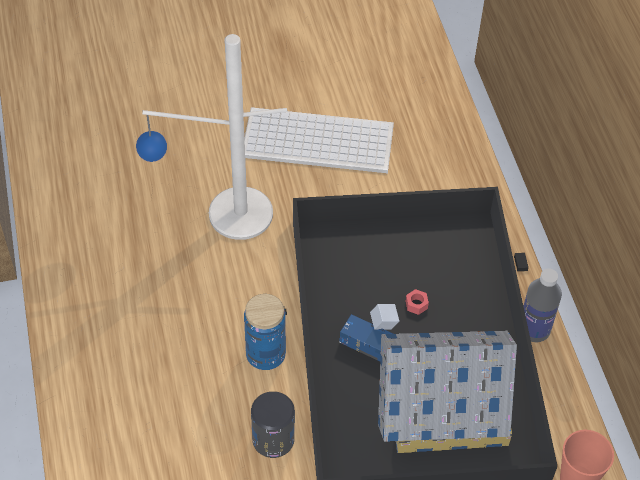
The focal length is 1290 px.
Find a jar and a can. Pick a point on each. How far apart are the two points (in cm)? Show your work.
Jar: at (265, 331), depth ≈ 223.7 cm
Can: at (273, 424), depth ≈ 215.7 cm
Offset in the image plane ≈ 15.1 cm
Depth offset = 223.7 - 215.7 = 8.0 cm
Total distance = √(offset in the image plane² + depth offset²) = √(15.1² + 8.0²) = 17.1 cm
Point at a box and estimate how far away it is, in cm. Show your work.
Location: (446, 385)
Edges: (379, 387), (513, 384)
Size in the image = √((513 - 379)² + (387 - 384)²) = 134 px
Real size ≈ 22.3 cm
Depth = focal length × real size / size in the image = 1290 × 22.3 / 134 = 214.7 cm
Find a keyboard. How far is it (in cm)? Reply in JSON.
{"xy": [319, 140], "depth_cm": 265.1}
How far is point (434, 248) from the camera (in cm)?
251.1
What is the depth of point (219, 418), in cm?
228.6
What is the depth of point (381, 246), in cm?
251.2
